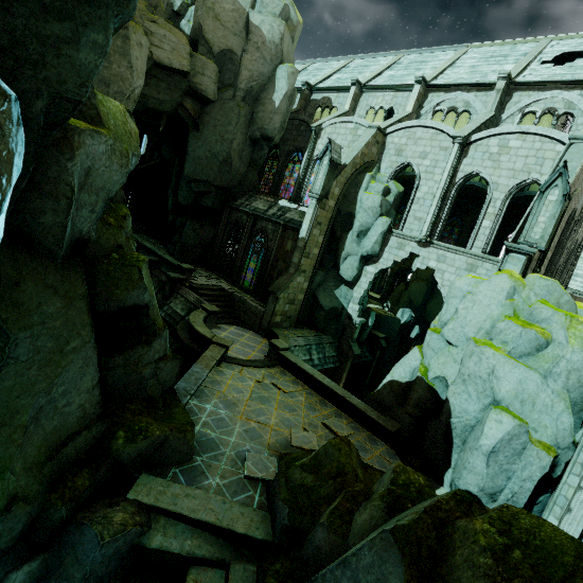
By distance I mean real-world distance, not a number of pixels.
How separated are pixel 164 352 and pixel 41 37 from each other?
7.99m

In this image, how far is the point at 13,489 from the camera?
6.71m

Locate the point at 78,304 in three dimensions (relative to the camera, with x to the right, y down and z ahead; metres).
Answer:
(-4.90, 0.29, 8.04)

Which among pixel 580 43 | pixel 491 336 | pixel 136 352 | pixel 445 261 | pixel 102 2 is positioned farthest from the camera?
pixel 580 43

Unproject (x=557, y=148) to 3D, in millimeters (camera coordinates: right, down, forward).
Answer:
(13731, -7386, 16755)

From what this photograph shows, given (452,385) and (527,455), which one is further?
(452,385)

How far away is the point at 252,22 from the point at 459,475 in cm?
2961

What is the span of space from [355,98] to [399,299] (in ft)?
65.3

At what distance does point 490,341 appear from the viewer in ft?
41.4

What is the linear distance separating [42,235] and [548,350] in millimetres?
14668

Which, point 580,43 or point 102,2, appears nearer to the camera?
point 102,2

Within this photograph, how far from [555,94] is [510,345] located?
17.9 m

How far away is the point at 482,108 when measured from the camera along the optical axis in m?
22.2

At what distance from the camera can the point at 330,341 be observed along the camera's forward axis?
2434 cm

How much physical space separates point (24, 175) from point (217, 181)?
21404 mm

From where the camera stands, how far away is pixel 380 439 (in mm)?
14694

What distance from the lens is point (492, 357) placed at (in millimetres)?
11540

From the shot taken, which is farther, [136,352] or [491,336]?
[491,336]

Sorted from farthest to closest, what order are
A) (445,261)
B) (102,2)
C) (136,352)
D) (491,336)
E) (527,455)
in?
(445,261), (491,336), (527,455), (136,352), (102,2)

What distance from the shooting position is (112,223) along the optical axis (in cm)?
1053

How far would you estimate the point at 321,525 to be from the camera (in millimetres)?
7386

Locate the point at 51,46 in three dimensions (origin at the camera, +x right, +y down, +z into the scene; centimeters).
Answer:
(-380, -390, 536)

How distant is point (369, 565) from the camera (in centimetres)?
503
